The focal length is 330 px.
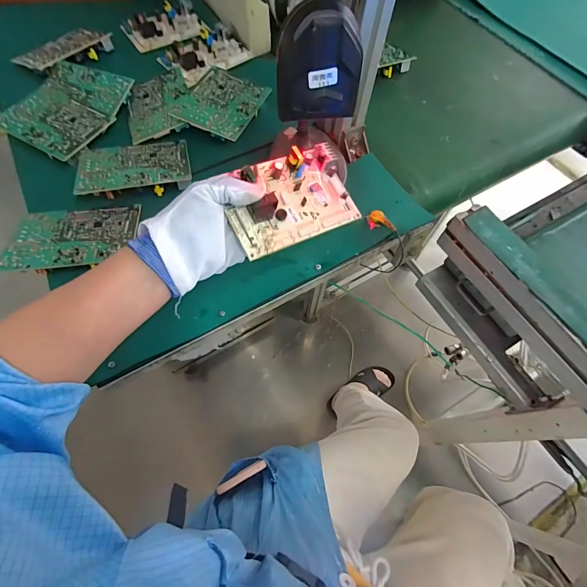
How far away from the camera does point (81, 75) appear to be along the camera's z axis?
1.660ft

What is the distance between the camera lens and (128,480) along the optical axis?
3.053 ft

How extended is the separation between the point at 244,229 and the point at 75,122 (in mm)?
341

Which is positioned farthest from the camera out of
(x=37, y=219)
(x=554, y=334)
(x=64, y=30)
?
(x=64, y=30)

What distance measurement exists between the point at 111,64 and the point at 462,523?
932mm

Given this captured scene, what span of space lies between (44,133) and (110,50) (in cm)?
23.8

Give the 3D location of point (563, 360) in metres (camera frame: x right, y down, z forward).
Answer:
(0.298, 0.074, 0.365)

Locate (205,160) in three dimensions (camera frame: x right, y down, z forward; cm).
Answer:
(-12.0, -18.1, 45.2)

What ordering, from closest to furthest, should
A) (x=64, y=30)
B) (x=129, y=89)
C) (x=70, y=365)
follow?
1. (x=70, y=365)
2. (x=129, y=89)
3. (x=64, y=30)

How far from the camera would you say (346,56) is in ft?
0.90

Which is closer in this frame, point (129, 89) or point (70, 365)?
point (70, 365)

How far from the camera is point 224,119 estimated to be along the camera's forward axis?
468 millimetres

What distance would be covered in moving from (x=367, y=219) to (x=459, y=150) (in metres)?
0.20

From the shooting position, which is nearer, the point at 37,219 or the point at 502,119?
the point at 37,219

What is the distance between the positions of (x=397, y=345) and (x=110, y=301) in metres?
1.08

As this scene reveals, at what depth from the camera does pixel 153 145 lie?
1.533ft

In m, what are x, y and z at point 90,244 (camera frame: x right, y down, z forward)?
(-0.231, -0.056, 0.377)

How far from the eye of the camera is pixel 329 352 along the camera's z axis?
1.12 metres

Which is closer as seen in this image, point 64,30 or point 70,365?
point 70,365

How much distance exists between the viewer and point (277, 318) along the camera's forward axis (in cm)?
114.4

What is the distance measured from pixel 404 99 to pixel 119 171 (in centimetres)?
45.4

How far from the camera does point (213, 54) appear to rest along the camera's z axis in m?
0.58

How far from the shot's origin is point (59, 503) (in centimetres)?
20.1
